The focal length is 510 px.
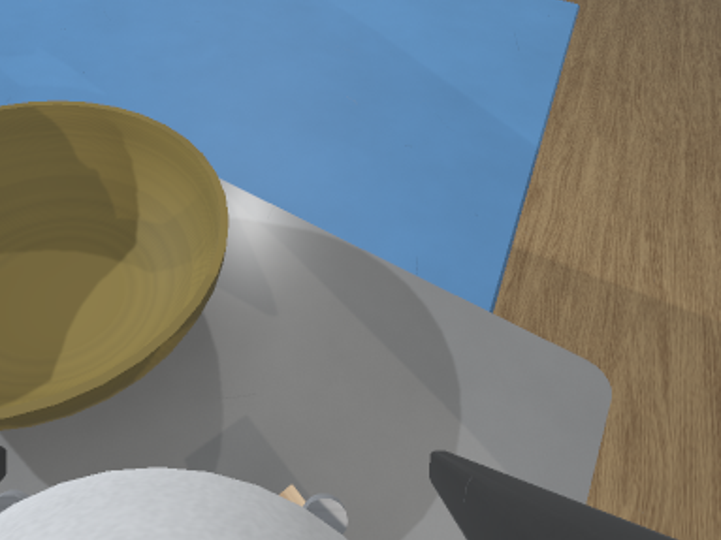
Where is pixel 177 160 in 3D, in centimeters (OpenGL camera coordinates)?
(-7.8, 4.6, -20.6)

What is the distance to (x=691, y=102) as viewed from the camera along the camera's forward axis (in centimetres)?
184.4

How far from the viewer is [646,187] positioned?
1522 millimetres

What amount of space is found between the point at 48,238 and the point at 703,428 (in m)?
1.188

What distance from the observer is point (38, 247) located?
0.671 ft

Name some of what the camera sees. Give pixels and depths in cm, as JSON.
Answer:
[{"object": "bowl", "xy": [4, 266], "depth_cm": 19.5}]

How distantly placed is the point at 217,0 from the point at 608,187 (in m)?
1.337

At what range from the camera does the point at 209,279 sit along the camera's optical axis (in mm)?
160

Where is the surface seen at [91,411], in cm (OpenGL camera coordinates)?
(-9.8, -5.2, -17.1)

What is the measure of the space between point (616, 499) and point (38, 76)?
103.5 cm

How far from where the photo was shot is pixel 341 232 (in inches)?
10.00

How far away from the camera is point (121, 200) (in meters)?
0.218

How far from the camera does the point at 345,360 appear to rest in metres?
0.207

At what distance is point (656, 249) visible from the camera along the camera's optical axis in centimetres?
137.1

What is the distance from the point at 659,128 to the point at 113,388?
1.884 metres
